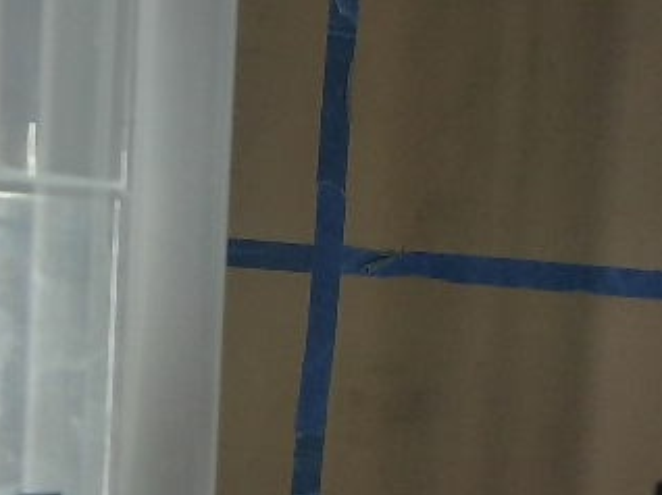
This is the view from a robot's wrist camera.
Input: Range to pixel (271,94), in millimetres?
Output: about 322 mm
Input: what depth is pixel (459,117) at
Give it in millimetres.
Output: about 325 mm
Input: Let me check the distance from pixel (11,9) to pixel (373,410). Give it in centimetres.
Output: about 18.5 cm
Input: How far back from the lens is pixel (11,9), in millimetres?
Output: about 312 mm
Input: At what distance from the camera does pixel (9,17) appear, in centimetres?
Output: about 31.2 cm
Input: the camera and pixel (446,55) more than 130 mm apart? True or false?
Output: true
